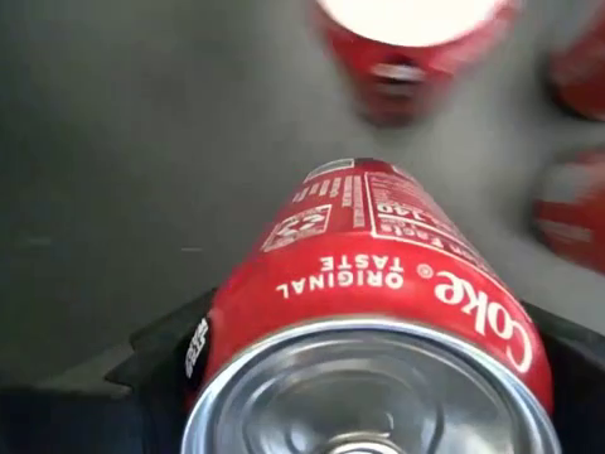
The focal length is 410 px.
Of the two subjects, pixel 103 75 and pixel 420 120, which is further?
pixel 103 75

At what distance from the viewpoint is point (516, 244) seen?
0.745 feet

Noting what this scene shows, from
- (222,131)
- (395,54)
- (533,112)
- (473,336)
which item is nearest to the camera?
(473,336)

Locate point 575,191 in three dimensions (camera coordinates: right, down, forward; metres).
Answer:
(0.127, -0.017, 0.184)

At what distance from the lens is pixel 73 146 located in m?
0.287

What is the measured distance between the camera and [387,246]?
71 millimetres

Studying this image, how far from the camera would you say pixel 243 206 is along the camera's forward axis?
10.34 inches

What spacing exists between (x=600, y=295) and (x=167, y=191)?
269 millimetres

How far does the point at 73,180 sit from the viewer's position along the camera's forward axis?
0.289m

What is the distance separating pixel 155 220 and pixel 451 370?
24.9 cm

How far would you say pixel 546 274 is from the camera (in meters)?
0.225

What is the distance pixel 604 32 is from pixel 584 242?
0.294 ft

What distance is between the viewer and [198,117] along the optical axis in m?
0.264

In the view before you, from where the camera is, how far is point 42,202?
11.69 inches

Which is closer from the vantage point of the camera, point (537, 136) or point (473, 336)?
point (473, 336)

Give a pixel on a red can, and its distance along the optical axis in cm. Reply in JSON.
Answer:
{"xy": [369, 320], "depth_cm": 5.9}

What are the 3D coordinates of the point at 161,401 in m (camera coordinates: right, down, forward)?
(-0.022, 0.028, 0.065)
